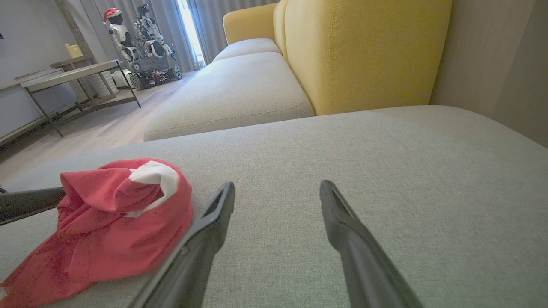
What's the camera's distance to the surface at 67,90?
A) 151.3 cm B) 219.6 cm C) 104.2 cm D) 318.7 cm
B
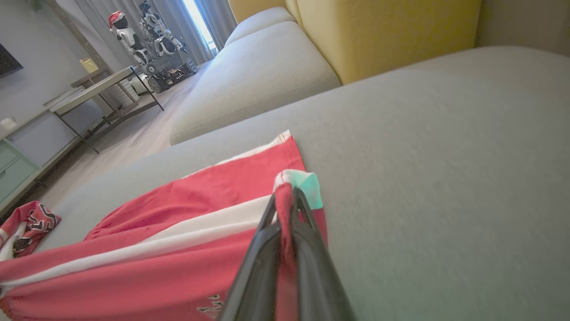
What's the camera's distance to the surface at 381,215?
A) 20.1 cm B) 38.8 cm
A
